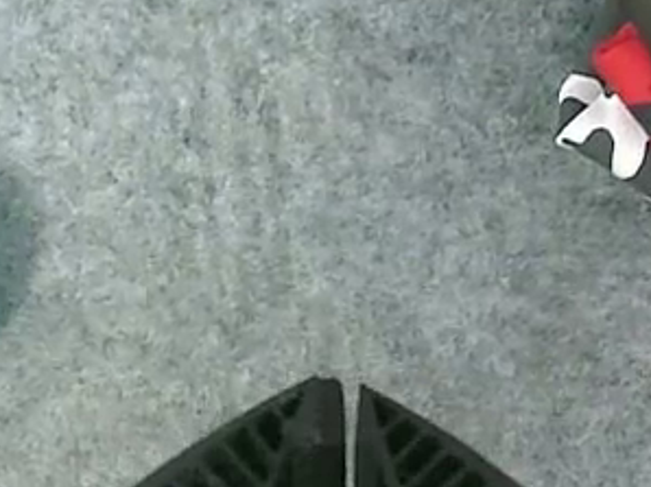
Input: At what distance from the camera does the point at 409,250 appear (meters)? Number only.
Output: 0.241
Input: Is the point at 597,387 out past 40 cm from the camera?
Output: No.
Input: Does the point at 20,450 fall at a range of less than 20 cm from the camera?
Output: No.
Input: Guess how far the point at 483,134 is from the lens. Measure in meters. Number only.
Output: 0.235
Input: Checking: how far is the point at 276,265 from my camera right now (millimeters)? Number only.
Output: 242
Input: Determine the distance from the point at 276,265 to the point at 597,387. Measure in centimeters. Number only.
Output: 8.8
